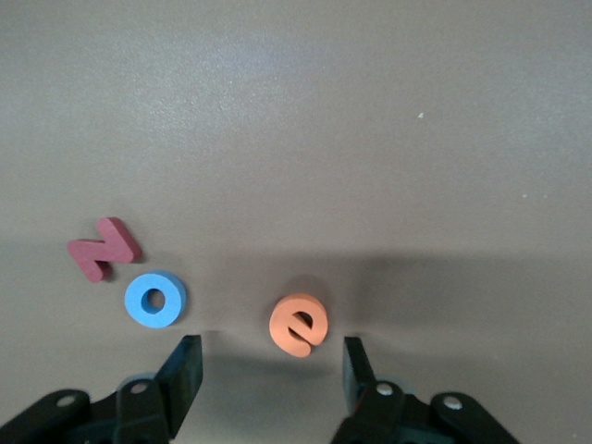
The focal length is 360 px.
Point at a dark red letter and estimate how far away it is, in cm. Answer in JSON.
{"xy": [104, 248], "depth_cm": 15.7}
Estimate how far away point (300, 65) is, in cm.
15.4
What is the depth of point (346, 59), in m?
0.153
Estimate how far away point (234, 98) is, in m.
0.156
